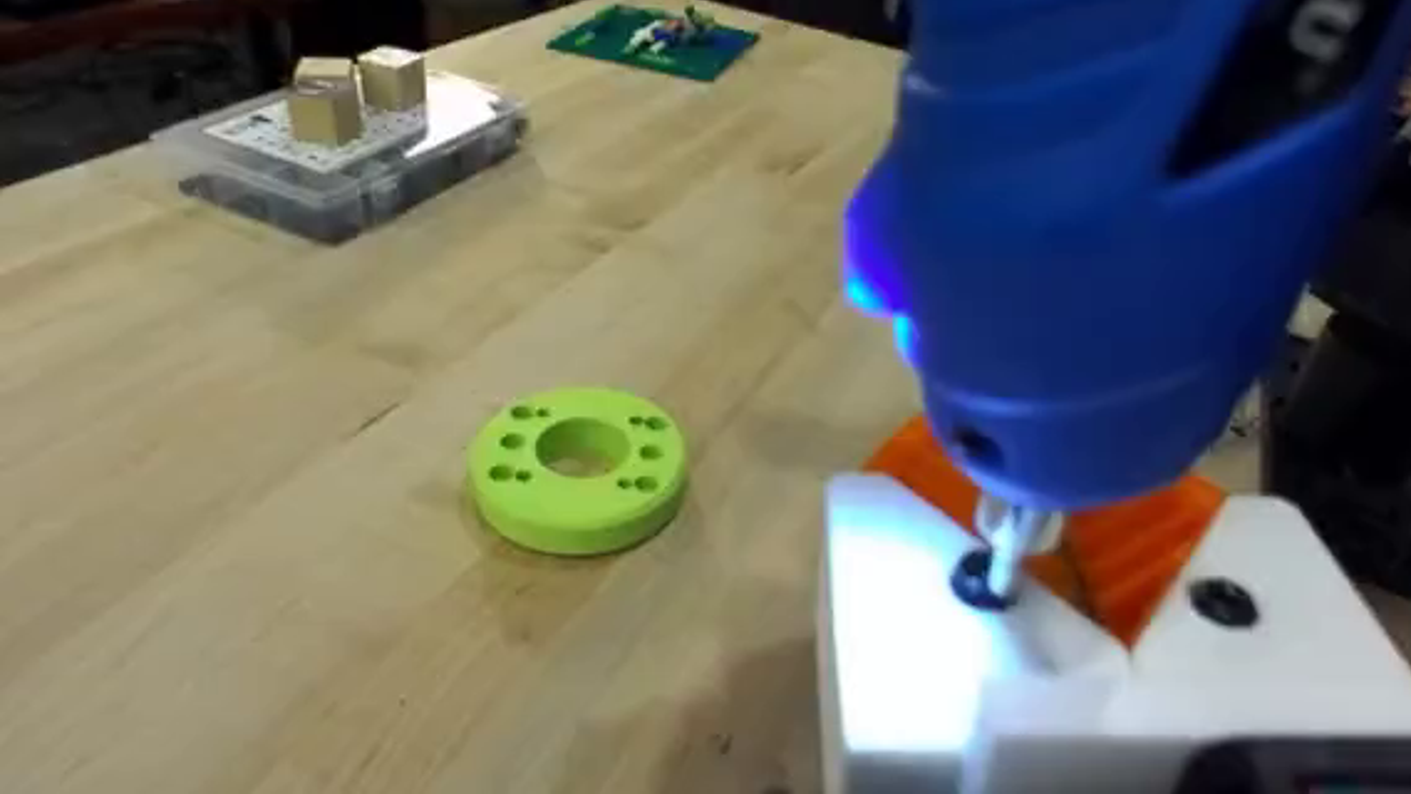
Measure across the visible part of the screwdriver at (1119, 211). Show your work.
Actual size ≈ 5.2 cm
Endpoints: (895, 131), (1306, 278)
Size in the image = √((1306 - 895)² + (278 - 131)²) = 436 px
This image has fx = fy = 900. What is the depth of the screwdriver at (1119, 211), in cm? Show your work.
Distance from the camera = focal length · actual size / size in the image = 900 · 5.2 / 436 = 10.7 cm
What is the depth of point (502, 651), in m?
0.314
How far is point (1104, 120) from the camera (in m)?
0.097
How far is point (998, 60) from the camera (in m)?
0.100
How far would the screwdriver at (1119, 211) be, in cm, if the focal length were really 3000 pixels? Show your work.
Distance from the camera = focal length · actual size / size in the image = 3000 · 5.2 / 436 = 35.8 cm
